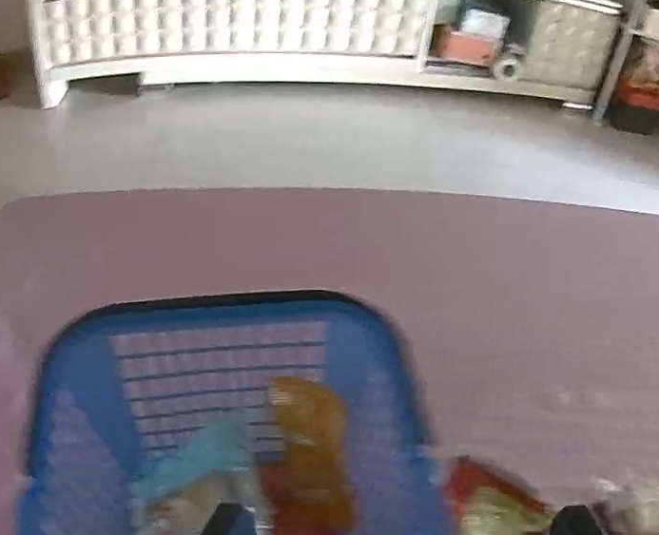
Need to know the nearer one: the spot at (x=153, y=460) or the spot at (x=505, y=252).
the spot at (x=153, y=460)

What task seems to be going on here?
Moving packaged items into or out of a container

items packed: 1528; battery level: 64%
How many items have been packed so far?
1528 items

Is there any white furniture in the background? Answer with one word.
Yes

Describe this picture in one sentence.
A blue plastic basket holding a few packages sits on a pinkish-purple surface, with more packages beside it and white furniture across a grey floor in the background.

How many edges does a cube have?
12 edges

